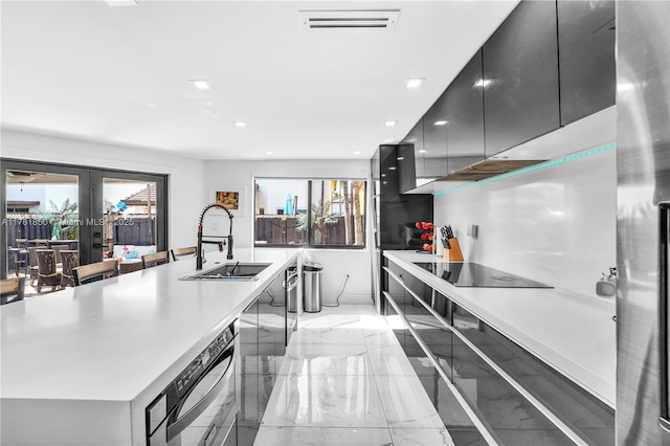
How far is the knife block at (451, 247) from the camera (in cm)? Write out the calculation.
Endpoints: (452, 237), (452, 261)
Real size ≈ 24.1 cm
Size in the image = 261 - 237 = 24 px
Focal length ≈ 330 px
Depth = focal length * real size / size in the image = 330 * 24.1 / 24 = 331.4 cm
